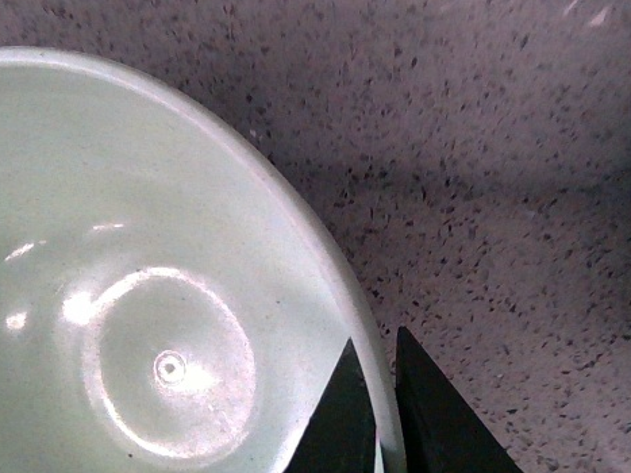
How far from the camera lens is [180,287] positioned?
14.6cm

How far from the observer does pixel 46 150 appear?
117 millimetres

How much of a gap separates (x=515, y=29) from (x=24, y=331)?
170 millimetres

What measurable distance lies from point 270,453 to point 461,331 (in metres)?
0.066

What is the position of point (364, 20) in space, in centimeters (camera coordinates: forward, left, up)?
(16.6, -1.5, 6.8)

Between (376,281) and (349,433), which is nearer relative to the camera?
(349,433)

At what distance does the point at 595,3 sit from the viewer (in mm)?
166

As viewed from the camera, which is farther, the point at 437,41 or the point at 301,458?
the point at 437,41

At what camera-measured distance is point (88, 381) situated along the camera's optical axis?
15.0 cm

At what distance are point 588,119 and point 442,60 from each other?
0.049 m

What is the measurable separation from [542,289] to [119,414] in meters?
0.128

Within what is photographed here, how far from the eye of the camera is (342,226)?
0.536ft

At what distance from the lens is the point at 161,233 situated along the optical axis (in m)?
0.140

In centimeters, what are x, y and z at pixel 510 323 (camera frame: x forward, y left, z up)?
(16.2, -5.9, -2.6)

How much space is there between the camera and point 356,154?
16.5 centimetres

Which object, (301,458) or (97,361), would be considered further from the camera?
(97,361)

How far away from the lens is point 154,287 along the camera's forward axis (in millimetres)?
147

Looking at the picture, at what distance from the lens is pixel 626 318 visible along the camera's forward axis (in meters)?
0.162

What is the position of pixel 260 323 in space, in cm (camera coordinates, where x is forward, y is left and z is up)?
(14.2, 1.4, -2.3)

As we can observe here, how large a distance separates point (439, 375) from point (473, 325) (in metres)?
0.083

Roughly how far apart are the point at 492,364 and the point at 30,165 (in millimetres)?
136
